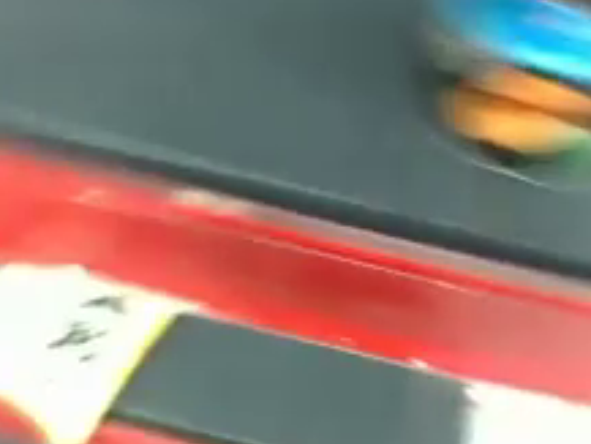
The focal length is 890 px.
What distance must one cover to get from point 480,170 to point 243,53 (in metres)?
0.074

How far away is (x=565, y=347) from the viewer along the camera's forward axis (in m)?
0.253

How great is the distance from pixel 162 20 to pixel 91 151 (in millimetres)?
48

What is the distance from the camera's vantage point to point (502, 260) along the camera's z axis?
239 millimetres

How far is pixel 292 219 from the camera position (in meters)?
0.238

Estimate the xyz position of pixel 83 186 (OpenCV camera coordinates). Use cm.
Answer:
(-5.7, -1.0, 23.9)

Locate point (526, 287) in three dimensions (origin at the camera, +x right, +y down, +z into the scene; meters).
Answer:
(0.060, 0.016, 0.241)

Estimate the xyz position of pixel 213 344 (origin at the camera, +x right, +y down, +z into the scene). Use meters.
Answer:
(-0.059, 0.085, 0.648)

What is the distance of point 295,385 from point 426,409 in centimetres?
9.1

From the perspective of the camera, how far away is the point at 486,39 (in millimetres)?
201

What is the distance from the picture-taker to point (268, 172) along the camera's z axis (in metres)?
0.240

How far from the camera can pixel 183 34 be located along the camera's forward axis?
0.845 ft

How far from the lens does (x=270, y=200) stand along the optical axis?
238 mm

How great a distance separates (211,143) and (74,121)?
1.48 inches

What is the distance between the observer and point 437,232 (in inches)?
9.40

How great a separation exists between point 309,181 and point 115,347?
16.43 inches

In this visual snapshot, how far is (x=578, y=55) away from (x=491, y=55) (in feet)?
0.062

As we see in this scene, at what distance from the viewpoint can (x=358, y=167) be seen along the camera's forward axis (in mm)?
243
